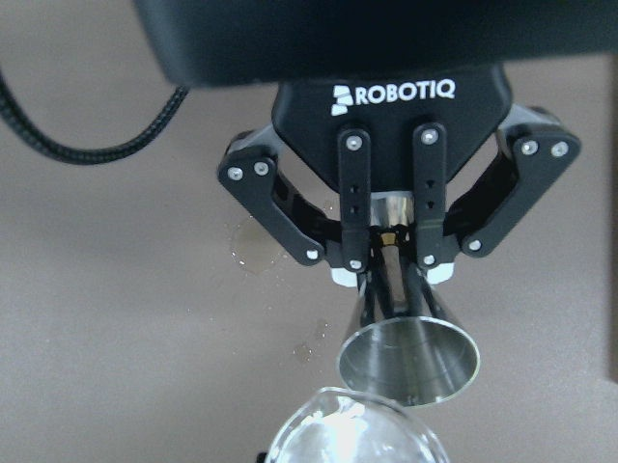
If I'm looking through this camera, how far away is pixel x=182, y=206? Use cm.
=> The depth is 33.2 cm.
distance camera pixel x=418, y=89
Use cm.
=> Pixel x=418, y=89 sits about 13.3 cm away.
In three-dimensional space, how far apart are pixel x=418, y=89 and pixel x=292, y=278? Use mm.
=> It's about 214 mm.
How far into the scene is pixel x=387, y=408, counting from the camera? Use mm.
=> Maybe 143 mm.
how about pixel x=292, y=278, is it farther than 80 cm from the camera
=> No
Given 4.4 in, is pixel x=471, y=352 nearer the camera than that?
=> No
